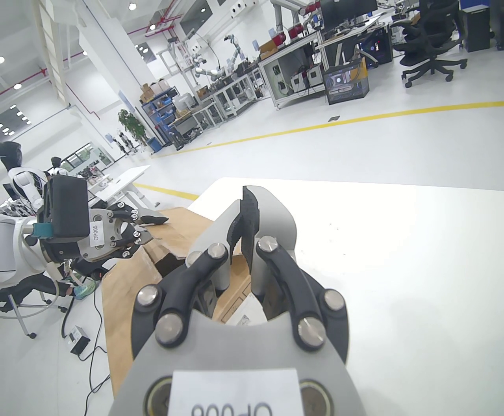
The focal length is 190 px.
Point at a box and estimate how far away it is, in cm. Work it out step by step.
Location: (347, 81)
Edges: (325, 85), (367, 76)
Span in the image = √((367 - 325)² + (85 - 76)²) = 43 px
True span ≈ 53.0 cm
Depth = focal length · true span / span in the image = 190 · 53.0 / 43 = 234.2 cm
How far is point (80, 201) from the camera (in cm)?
19.5
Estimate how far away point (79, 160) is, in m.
5.49
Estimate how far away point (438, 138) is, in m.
1.26
